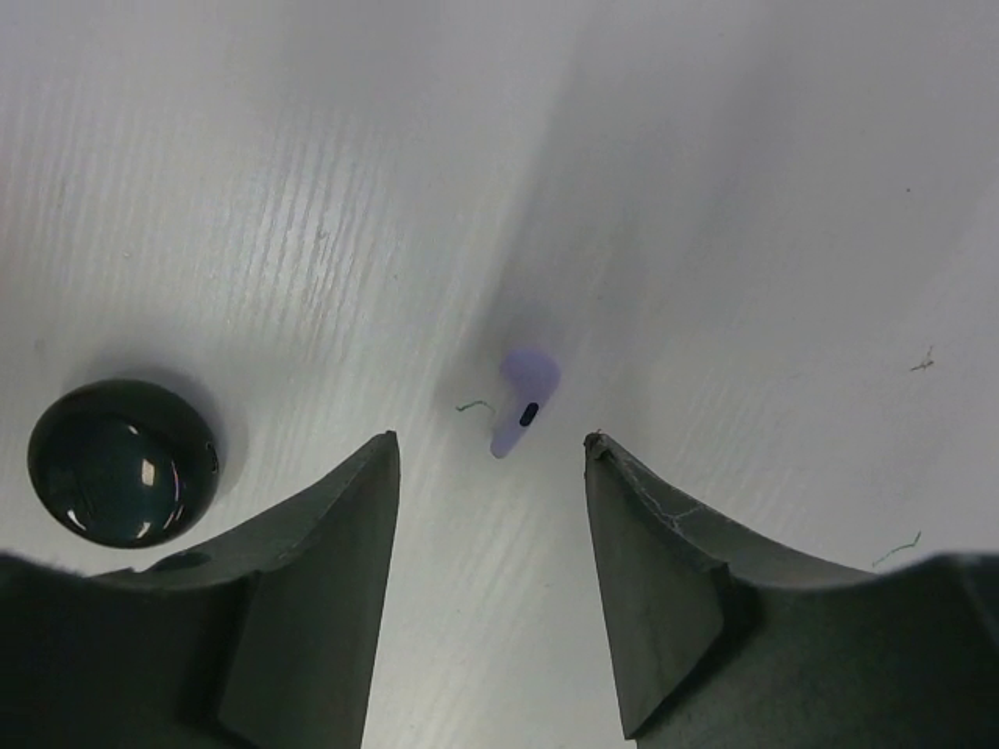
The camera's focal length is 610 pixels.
how wide the black round disc is?
A) 2.3 centimetres
B) 4.8 centimetres
-> B)
Quick one: depth of the black round disc?
A) 5.4 centimetres
B) 27.5 centimetres
C) 16.0 centimetres
D) 9.3 centimetres
-> C)
depth from camera for the lavender stemmed plastic earbud
A) 9.9 centimetres
B) 16.6 centimetres
C) 5.9 centimetres
D) 3.5 centimetres
-> B)
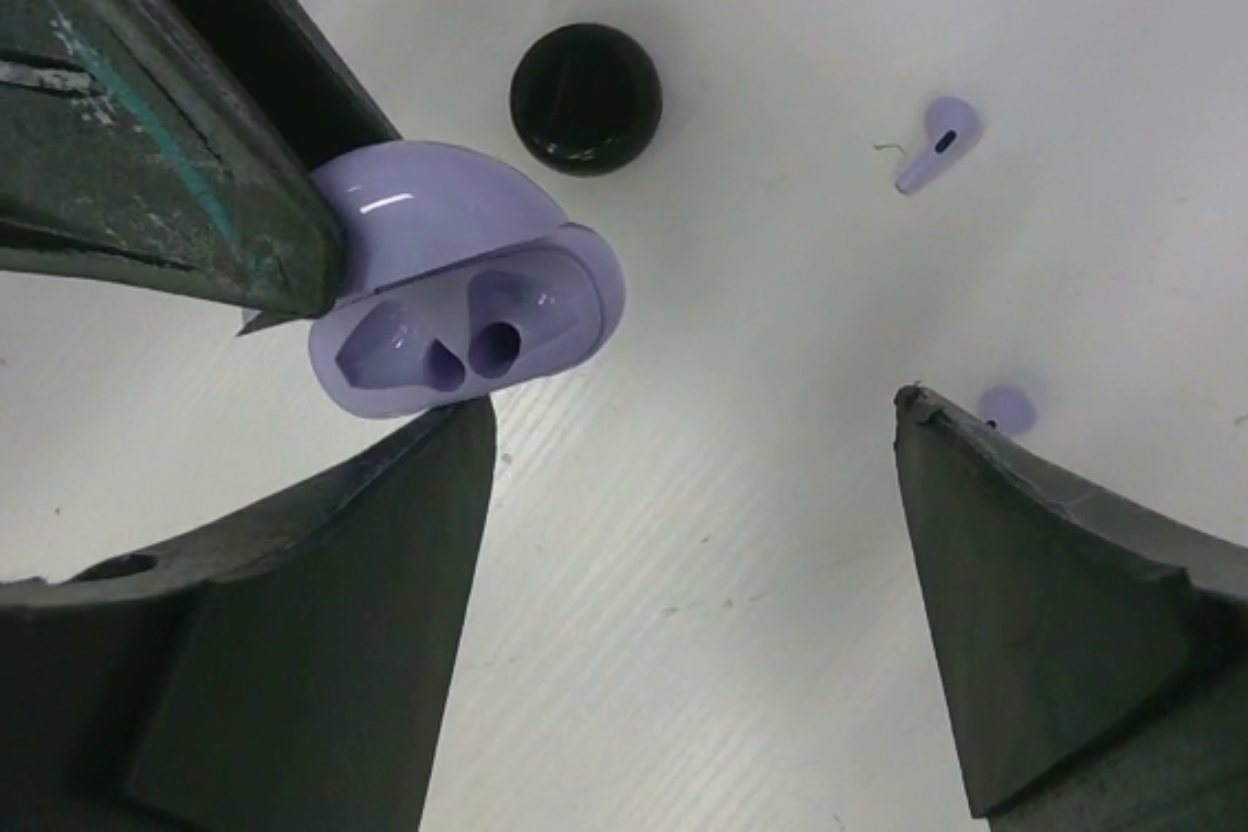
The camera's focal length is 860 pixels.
how wide the black disc is?
A) 4.7 centimetres
B) 2.6 centimetres
-> A)
Quick one: depth of the lavender stemmed plastic earbud at column 951, row 122?
A) 84.7 centimetres
B) 26.0 centimetres
C) 47.0 centimetres
D) 14.4 centimetres
-> B)
depth from camera for the black disc
A) 26.7 centimetres
B) 47.1 centimetres
-> A)
